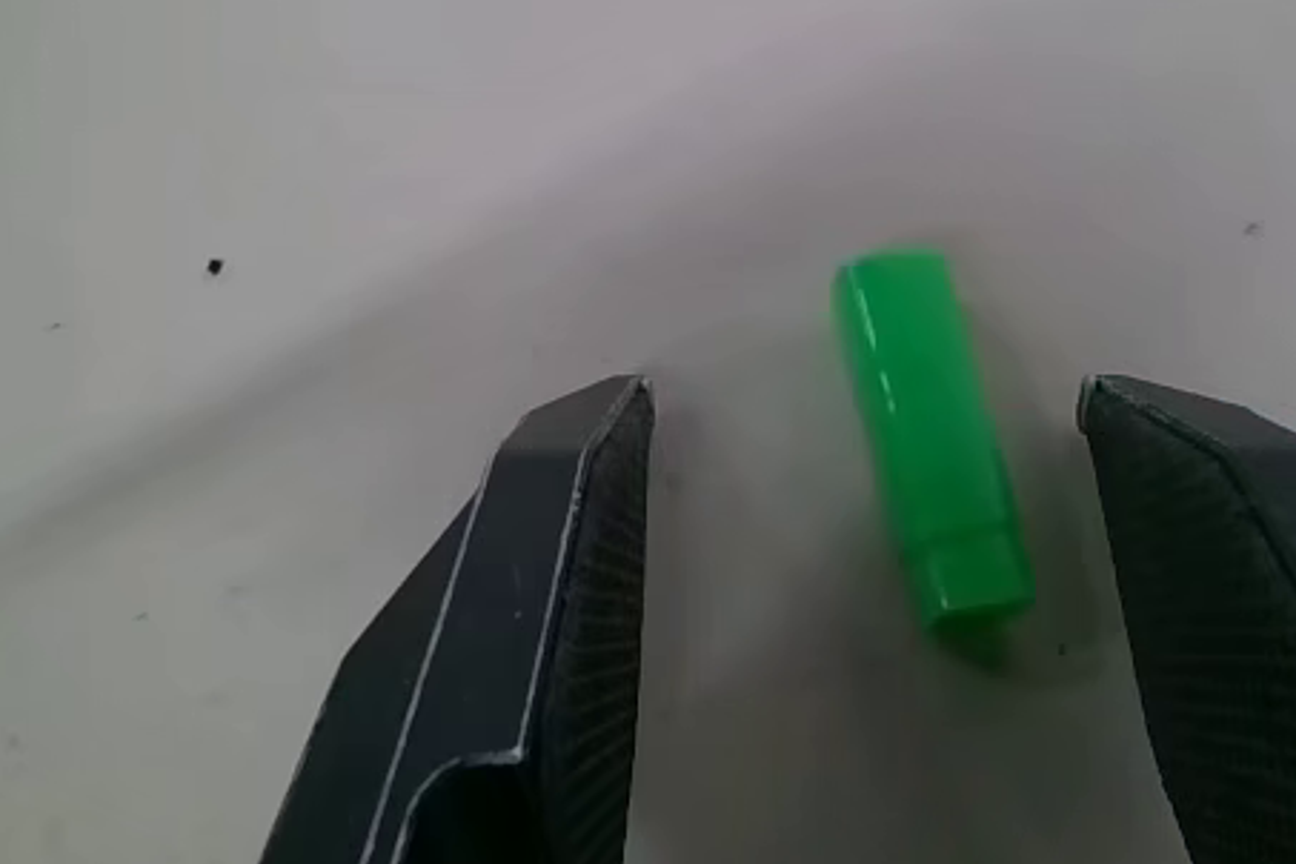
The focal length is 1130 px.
To pick up the small green cap at 931,427, how wide is it across? (Unit: centimetres) Just the number. 1.0
Okay, and how long is the small green cap at 931,427? (Unit: centimetres) Just the number. 3.4
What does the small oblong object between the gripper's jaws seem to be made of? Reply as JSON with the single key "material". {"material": "plastic"}
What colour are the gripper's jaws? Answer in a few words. Black or very dark grey
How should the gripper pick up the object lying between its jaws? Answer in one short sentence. Line the jaws up with its long sides and close them gently around its middle.
